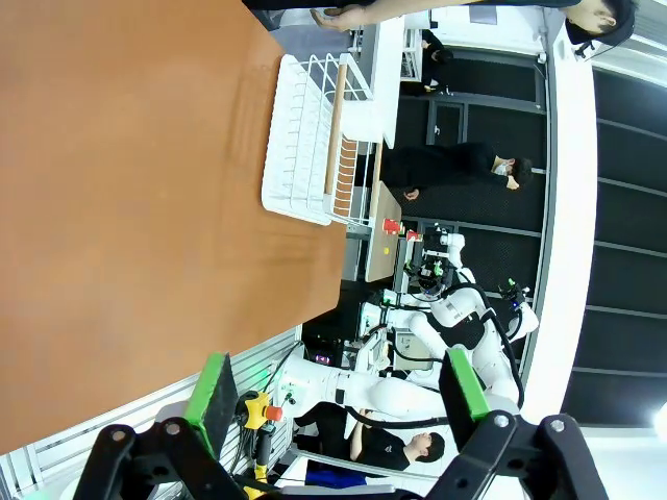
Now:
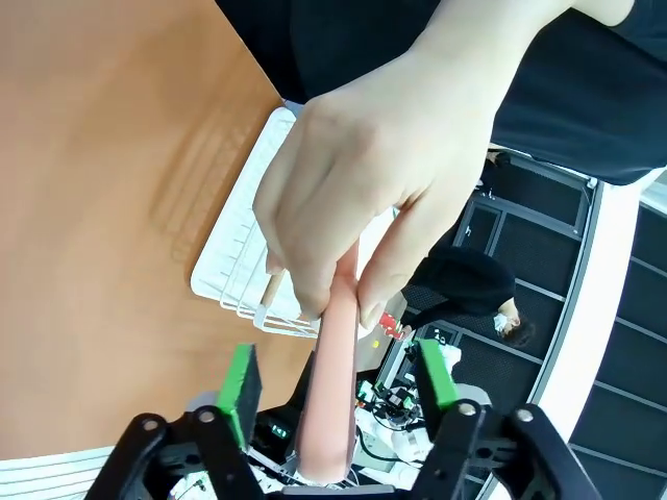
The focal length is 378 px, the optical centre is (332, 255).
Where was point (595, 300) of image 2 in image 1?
[574, 166]
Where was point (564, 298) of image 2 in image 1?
[544, 170]
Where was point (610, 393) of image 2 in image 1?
[612, 250]
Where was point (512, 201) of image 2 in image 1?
[470, 92]
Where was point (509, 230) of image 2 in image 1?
[474, 120]
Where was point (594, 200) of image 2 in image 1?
[548, 73]
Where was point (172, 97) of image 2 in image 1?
[223, 62]
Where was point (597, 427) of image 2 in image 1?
[609, 284]
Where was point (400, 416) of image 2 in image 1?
[434, 286]
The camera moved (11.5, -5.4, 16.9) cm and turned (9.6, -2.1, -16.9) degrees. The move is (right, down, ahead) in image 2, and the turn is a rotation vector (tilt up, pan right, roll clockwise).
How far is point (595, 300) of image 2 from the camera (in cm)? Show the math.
Match in image 1: (574, 166)
Lens distortion: too large to triangulate
Depth by eye ~ 371.4 cm
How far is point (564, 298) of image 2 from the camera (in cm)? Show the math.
Match in image 1: (544, 170)
Lens distortion: too large to triangulate
Depth by eye ~ 401.4 cm
